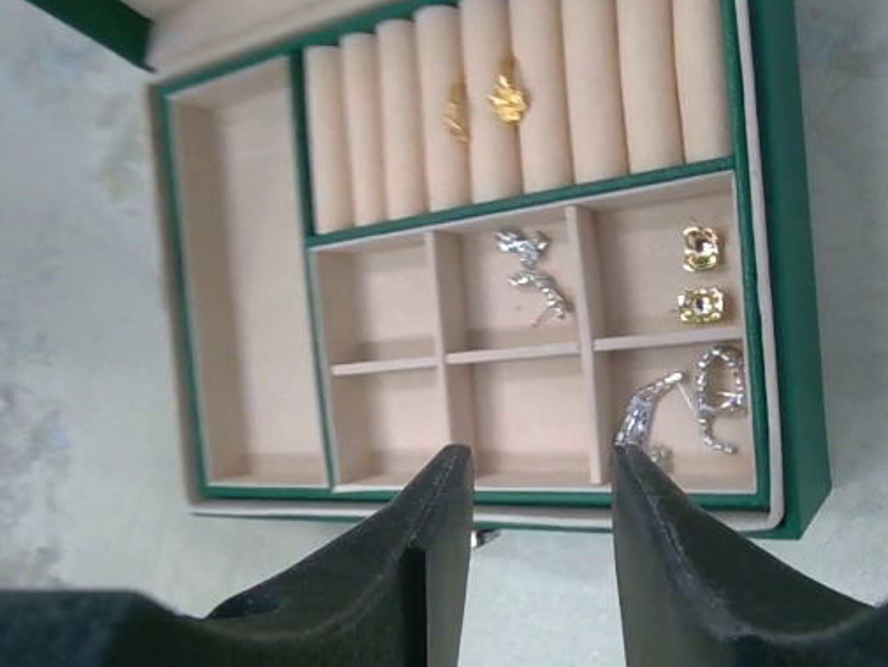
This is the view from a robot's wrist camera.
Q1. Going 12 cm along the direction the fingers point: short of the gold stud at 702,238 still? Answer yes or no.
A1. No.

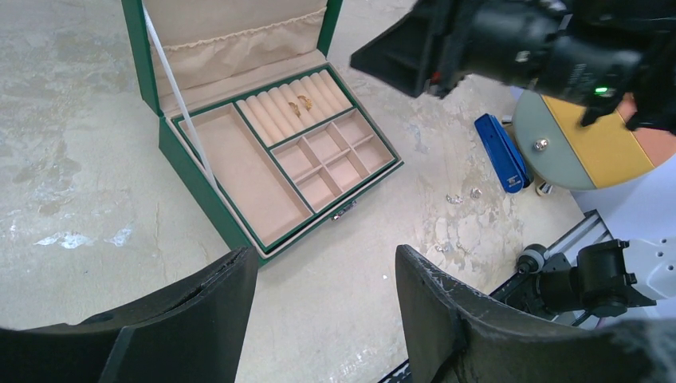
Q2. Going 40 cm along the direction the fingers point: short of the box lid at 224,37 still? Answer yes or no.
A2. No.

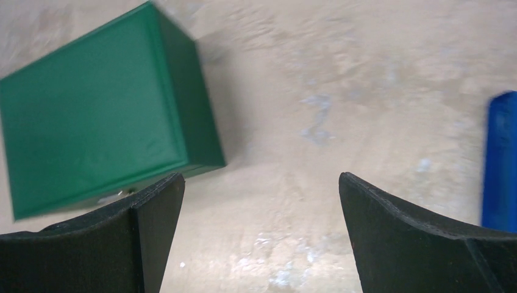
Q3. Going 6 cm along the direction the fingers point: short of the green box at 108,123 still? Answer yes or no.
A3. Yes.

